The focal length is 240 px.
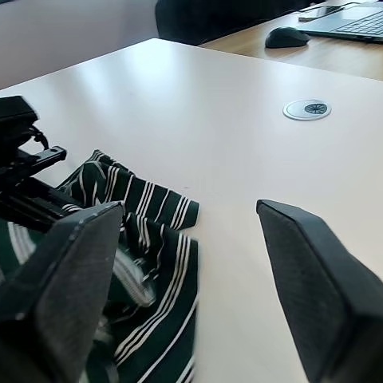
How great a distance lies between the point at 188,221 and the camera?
224mm

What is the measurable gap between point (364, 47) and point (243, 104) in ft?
1.051

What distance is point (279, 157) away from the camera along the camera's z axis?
0.913ft

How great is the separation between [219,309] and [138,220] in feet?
0.347

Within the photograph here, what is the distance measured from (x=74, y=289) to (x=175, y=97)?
1.479 feet

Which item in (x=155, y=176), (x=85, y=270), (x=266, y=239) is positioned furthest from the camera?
(x=155, y=176)

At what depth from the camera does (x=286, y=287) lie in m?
0.078

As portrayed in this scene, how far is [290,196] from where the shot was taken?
0.231 m

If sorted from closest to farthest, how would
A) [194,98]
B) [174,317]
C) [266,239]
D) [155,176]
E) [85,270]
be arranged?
[85,270] < [266,239] < [174,317] < [155,176] < [194,98]

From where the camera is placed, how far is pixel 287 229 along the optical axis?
7.6 cm

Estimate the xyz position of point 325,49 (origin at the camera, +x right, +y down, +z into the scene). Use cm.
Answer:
(27.9, -29.7, 52.8)

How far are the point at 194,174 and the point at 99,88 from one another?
44.8cm

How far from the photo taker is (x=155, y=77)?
0.575 meters

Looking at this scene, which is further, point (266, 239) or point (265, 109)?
point (265, 109)

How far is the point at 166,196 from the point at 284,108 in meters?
0.229

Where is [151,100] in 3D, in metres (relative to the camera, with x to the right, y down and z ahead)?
(-0.079, -0.178, 0.478)

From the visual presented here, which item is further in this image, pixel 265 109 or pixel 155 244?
pixel 265 109

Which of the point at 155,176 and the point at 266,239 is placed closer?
the point at 266,239

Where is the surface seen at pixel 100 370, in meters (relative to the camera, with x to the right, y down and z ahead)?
(-0.055, 0.108, 0.141)

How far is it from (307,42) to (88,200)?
0.608 meters

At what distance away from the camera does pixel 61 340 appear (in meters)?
0.058

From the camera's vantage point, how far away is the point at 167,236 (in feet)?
0.680

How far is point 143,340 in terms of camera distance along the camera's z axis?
0.153m
